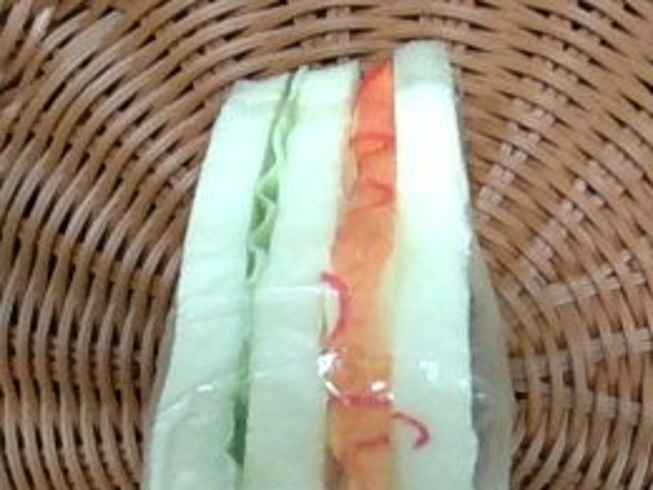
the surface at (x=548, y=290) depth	0.215 m
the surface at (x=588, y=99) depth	0.212 m
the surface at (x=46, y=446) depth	0.234 m
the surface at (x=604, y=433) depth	0.213 m
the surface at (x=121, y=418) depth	0.231 m
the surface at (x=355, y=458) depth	0.138 m
